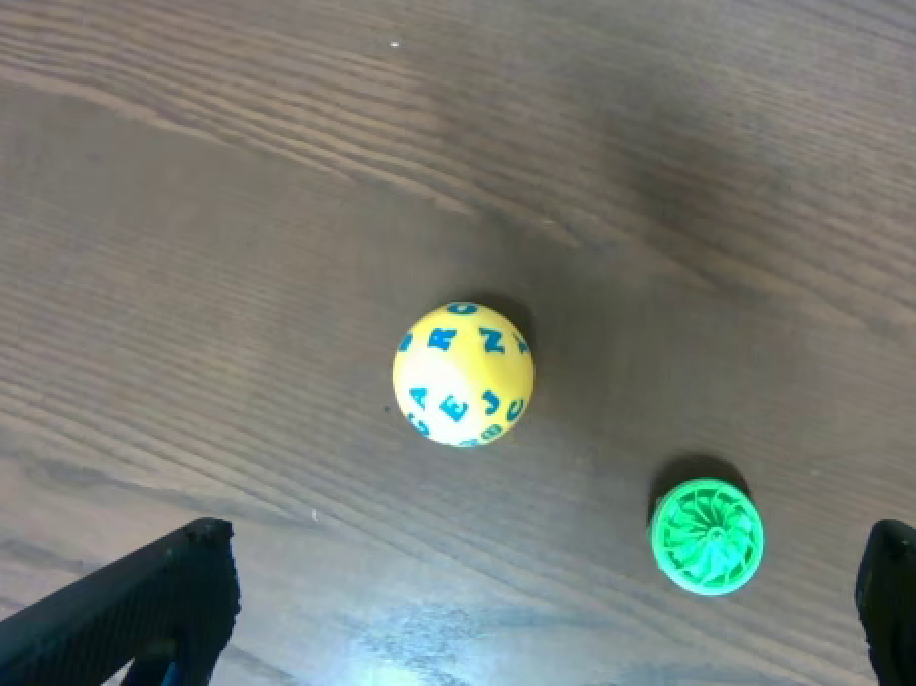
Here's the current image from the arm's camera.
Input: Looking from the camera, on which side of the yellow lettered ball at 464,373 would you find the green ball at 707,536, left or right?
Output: Right.
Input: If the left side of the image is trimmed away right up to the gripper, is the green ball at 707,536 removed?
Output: No.
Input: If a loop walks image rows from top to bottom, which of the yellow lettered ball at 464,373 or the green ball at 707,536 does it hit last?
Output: The green ball.
